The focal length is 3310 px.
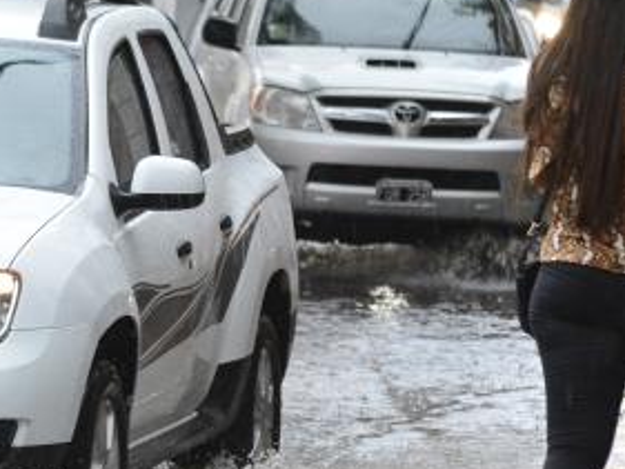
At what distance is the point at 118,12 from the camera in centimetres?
1051

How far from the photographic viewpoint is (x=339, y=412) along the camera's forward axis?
43.1 ft

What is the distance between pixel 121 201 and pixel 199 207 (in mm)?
837

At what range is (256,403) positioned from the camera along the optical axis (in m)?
11.0

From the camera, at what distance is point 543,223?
25.0 feet

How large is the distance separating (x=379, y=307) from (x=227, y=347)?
687 centimetres

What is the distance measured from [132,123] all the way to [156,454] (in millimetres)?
1075

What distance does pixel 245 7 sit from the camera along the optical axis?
68.5 ft

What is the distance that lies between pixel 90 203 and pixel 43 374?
2.81ft

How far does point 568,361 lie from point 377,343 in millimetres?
8163

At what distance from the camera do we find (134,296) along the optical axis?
30.3ft

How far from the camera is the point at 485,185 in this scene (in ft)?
62.7

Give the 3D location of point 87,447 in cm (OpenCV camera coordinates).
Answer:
(-59, 56, 874)

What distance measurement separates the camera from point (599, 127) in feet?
24.3

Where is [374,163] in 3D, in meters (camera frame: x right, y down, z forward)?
(0.36, -0.41, 19.05)

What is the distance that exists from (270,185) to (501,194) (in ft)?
25.9

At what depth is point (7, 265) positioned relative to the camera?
855cm

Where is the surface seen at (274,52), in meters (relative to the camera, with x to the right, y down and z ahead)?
(-0.23, -1.10, 19.92)
